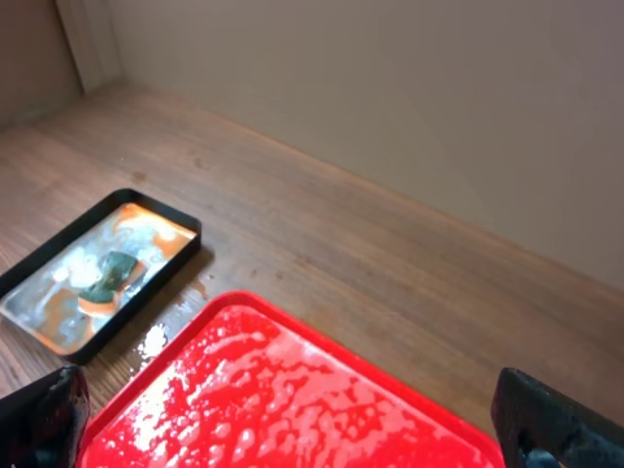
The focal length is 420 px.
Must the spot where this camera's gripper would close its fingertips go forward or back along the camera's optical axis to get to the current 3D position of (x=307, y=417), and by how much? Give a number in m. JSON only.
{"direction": "forward", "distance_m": 0.386}

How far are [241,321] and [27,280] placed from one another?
31.9cm

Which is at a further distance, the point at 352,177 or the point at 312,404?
the point at 352,177

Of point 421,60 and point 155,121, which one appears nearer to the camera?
point 421,60

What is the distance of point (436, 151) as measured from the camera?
67.5 centimetres

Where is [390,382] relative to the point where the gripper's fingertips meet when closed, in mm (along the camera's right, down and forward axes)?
(98, 143, 412)

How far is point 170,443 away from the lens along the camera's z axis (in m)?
0.45

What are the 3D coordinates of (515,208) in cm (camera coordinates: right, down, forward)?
(30.9, -3.9, 65.6)

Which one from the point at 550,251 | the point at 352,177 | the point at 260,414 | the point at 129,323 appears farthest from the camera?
the point at 352,177

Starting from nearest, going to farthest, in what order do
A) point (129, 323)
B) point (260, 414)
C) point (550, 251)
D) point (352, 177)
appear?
point (260, 414)
point (129, 323)
point (550, 251)
point (352, 177)

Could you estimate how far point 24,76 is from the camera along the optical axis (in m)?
0.87

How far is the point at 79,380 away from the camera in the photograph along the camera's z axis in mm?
89

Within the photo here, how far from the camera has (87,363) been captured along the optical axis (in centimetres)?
51.5

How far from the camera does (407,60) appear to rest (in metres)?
0.61

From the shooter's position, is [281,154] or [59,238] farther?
[281,154]

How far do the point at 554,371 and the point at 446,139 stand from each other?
349mm

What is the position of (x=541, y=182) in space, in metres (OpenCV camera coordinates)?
(0.324, -0.073, 0.609)

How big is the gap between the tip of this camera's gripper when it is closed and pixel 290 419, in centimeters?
42.3

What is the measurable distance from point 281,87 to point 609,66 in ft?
1.63

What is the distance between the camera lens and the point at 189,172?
786 millimetres

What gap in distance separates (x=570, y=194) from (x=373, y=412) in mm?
400

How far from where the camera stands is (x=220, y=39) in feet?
2.61

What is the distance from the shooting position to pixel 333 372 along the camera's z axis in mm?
521

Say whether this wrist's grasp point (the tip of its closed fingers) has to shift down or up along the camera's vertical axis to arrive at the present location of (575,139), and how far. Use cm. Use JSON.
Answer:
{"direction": "up", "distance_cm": 15.5}

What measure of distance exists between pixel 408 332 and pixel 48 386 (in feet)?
1.75

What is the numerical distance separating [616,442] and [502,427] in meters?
0.03

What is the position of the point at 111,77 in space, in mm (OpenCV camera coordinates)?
(-500, -390, 1019)
